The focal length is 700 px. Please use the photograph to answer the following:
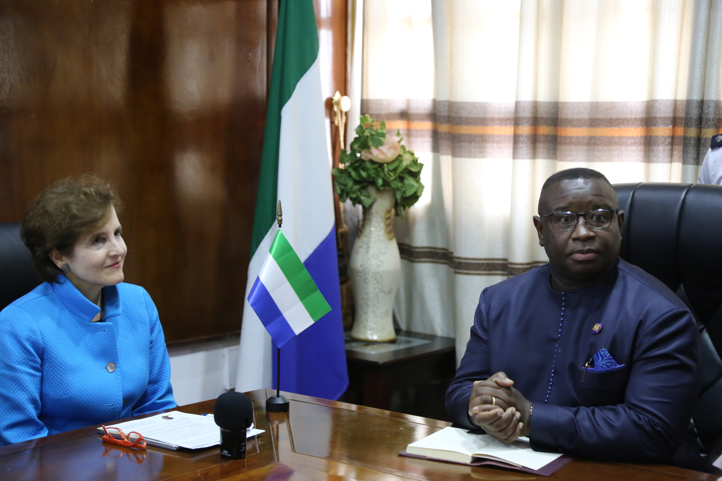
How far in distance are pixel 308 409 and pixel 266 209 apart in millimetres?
1292

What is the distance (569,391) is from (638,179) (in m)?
1.43

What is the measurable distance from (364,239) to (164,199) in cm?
86

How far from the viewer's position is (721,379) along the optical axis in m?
1.71

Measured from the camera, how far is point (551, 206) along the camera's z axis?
165 cm

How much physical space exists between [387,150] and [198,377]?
4.04 feet

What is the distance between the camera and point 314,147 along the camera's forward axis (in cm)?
293

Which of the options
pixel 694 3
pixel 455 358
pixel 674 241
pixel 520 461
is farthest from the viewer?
pixel 455 358

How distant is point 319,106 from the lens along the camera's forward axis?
9.61ft

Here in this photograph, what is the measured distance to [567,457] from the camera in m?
1.38

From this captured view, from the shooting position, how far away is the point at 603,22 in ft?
8.97

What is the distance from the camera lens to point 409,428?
1.57m

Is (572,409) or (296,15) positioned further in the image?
(296,15)

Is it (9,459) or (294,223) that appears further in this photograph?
(294,223)

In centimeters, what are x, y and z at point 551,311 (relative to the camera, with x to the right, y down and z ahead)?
(45, 17, 167)

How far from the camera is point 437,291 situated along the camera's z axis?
3.29 meters

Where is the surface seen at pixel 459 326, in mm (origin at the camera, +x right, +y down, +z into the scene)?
(428, 373, 3064)

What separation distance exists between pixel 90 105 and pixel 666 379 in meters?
2.03

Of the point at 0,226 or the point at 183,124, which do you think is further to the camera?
the point at 183,124

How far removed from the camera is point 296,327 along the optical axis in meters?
1.87

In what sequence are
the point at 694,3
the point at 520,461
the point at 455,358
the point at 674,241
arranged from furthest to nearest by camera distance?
1. the point at 455,358
2. the point at 694,3
3. the point at 674,241
4. the point at 520,461

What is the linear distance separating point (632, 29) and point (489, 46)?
0.58m

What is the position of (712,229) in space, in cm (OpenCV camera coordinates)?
(85, -3, 170)
